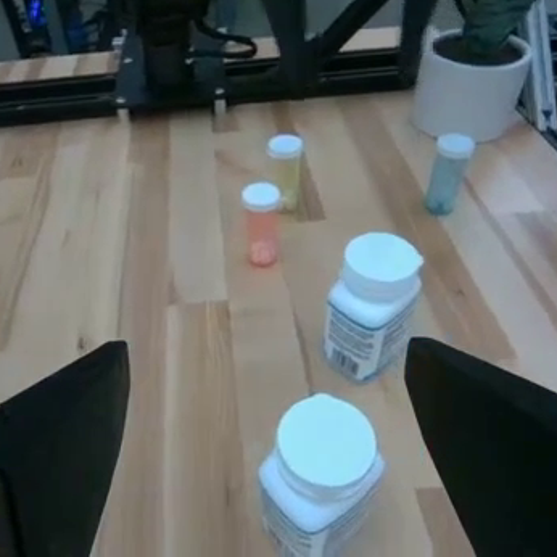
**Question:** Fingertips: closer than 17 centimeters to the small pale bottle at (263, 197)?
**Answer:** No

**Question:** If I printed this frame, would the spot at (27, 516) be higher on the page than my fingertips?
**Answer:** No

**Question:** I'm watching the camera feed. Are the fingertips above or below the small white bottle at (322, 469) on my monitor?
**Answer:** Above

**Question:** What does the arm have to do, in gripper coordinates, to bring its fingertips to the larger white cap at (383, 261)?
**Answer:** Right 7.7 centimeters, then down 3.4 centimeters, then forward 16.7 centimeters

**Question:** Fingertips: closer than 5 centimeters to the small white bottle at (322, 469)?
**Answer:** No

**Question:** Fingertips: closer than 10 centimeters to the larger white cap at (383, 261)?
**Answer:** No

